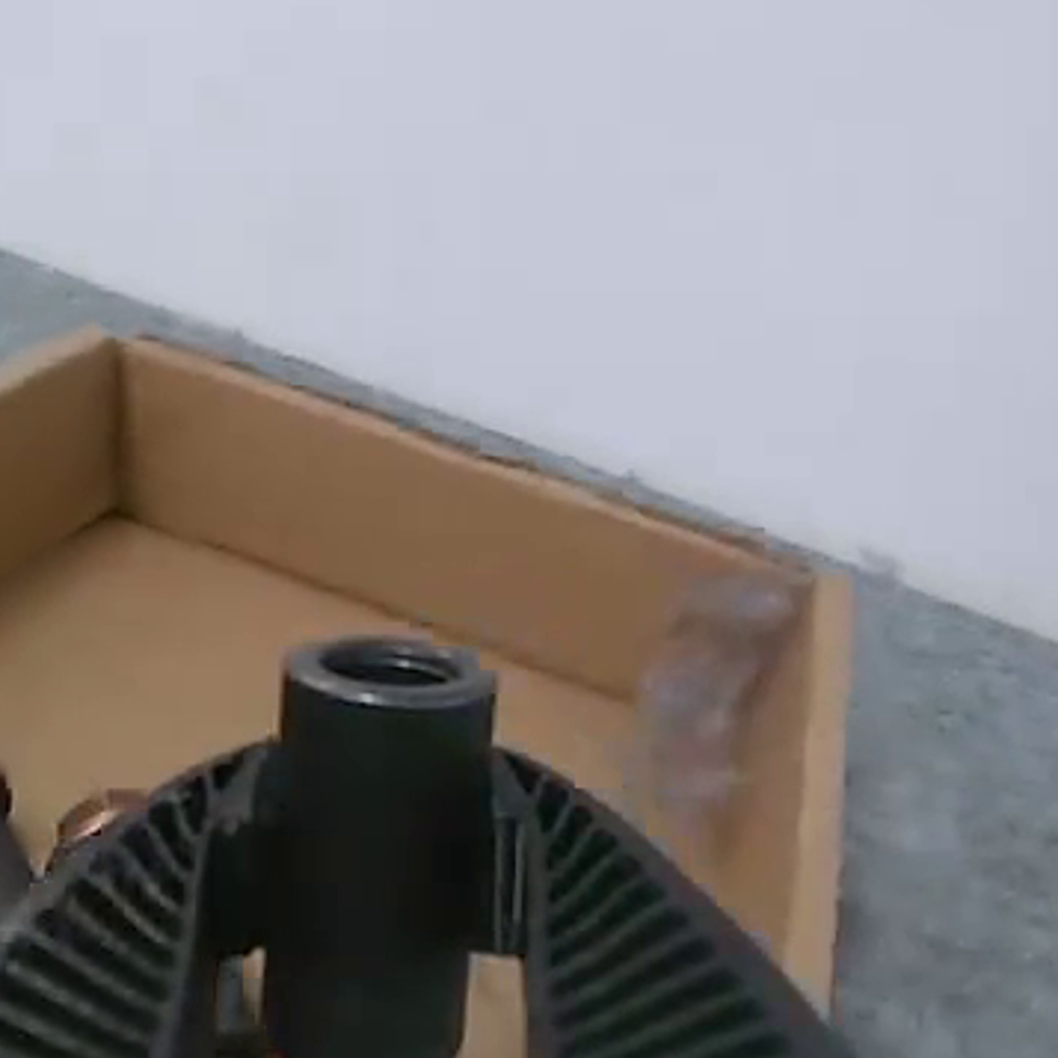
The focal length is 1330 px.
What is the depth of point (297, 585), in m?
0.276
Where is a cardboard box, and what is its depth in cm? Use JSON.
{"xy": [463, 570], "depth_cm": 26.3}
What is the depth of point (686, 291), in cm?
35.1
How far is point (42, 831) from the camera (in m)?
0.200
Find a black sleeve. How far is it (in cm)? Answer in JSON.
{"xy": [371, 849], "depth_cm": 10.8}
